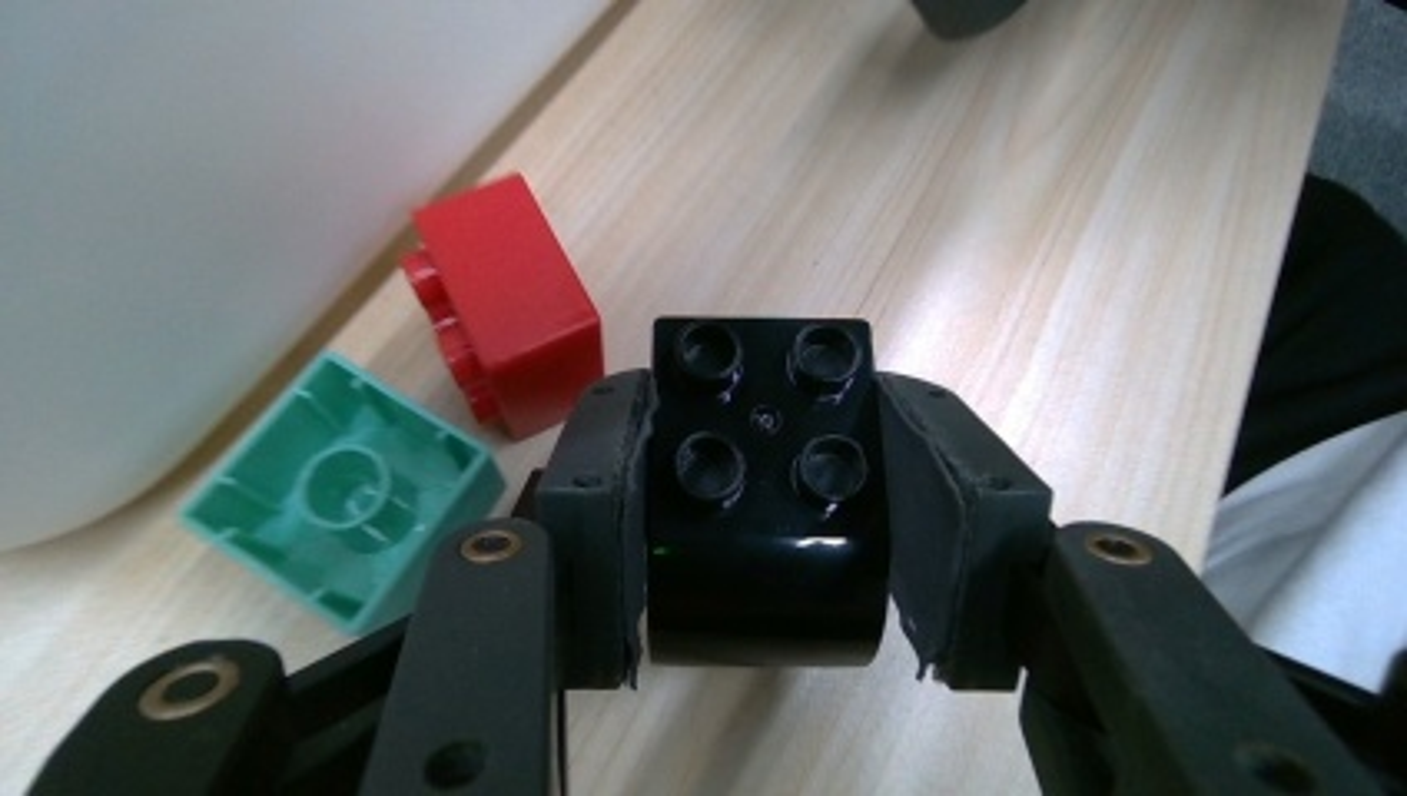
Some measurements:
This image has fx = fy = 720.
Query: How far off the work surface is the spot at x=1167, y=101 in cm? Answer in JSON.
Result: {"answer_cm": 0}
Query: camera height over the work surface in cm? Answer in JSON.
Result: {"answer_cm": 13}
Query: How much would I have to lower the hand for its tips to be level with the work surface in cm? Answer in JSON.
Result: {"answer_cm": 2}
